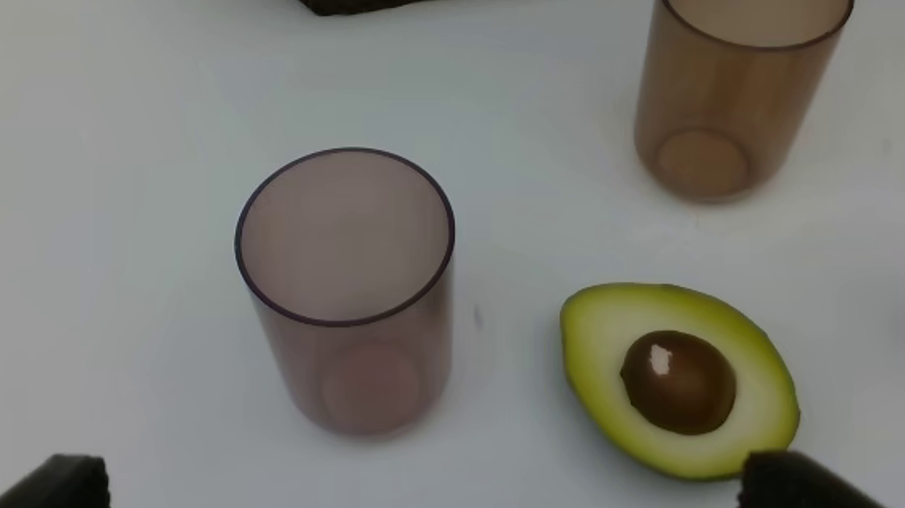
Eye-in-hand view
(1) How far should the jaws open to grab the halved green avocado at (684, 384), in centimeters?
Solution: about 7.6 centimeters
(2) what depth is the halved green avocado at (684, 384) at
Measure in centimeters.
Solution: about 33.9 centimeters
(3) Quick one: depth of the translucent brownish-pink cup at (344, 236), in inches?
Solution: about 14.7 inches
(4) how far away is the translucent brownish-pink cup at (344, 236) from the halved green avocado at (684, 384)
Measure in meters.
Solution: about 0.133 meters
